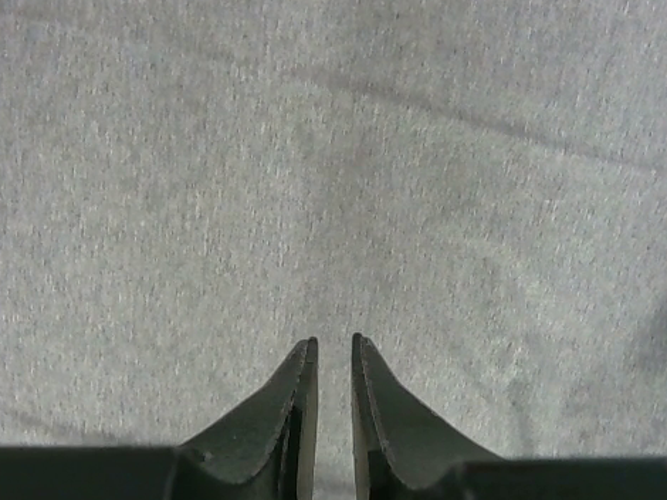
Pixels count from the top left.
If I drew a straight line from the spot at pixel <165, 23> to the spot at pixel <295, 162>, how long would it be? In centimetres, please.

Best guess: 8.7 cm.

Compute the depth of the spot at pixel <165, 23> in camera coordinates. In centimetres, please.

Its depth is about 26.2 cm.

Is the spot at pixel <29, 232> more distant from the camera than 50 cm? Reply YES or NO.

NO.

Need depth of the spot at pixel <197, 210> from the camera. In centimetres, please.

Roughly 28.6 cm.

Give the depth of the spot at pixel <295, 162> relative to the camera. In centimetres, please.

Around 28.6 cm.

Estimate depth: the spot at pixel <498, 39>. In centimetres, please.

Its depth is about 28.1 cm.

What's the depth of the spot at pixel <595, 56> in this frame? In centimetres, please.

Approximately 28.9 cm.

